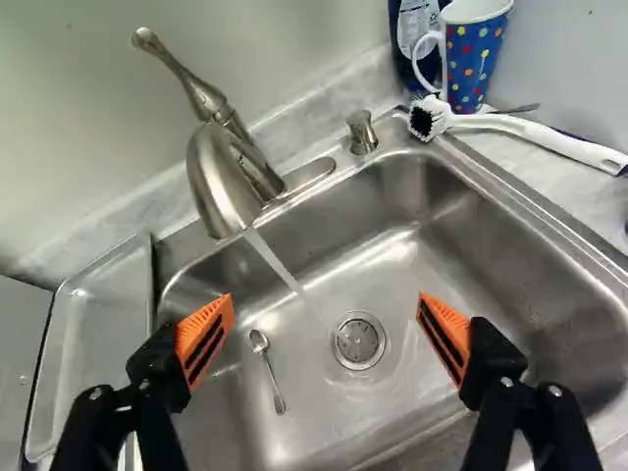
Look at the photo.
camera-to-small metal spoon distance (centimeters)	50.0
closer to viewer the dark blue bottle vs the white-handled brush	white-handled brush
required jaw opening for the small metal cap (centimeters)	4.4
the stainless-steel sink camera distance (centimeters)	50.2
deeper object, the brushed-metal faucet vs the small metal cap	small metal cap
